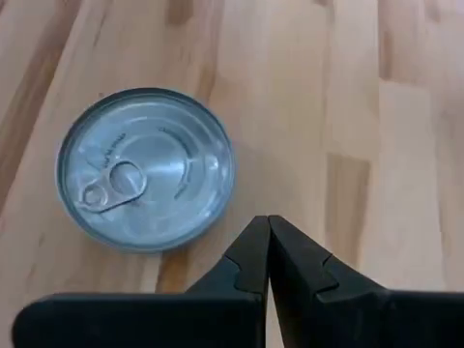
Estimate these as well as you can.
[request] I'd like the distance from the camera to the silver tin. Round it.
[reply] approximately 16 centimeters
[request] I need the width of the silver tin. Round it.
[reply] approximately 8 centimeters
